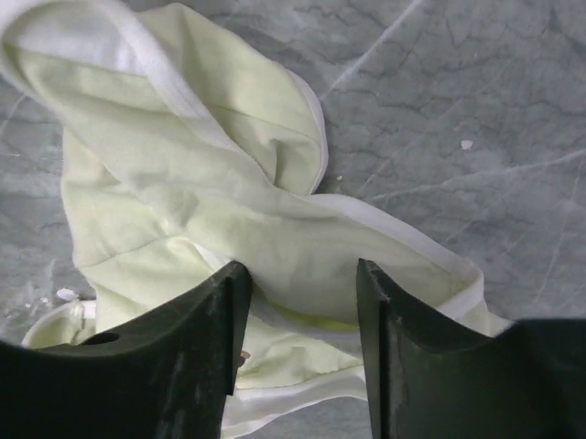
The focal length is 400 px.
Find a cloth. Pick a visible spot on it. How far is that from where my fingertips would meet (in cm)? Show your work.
Where the fingertips would meet: pixel (304, 267), depth ≈ 14.9 cm
Cloth: pixel (192, 121), depth ≈ 12.4 cm
Forward = object depth - fingertip depth = 12.4 - 14.9 = -2.5 cm
Right of the fingertips ≈ -3.4 cm
Down from the fingertips ≈ -4.9 cm
Distance = sqrt(forward^2 + right^2 + down^2) = sqrt((-2.5)^2 + (-3.4)^2 + (-4.9)^2) = 6.5 cm
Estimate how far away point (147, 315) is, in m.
0.09
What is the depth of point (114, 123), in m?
0.12
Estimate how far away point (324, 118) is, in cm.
14.1
